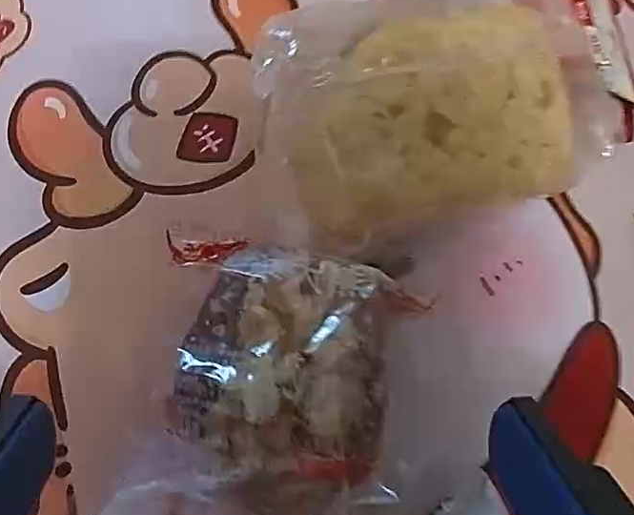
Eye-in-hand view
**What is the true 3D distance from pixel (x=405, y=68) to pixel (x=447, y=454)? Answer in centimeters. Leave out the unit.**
9.8

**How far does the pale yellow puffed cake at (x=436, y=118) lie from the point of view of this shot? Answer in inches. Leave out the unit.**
5.4

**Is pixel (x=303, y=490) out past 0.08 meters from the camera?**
yes

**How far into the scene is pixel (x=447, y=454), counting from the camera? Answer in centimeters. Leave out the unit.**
14.4

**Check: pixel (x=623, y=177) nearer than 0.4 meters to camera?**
yes

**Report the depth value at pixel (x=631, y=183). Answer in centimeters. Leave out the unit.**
17.9

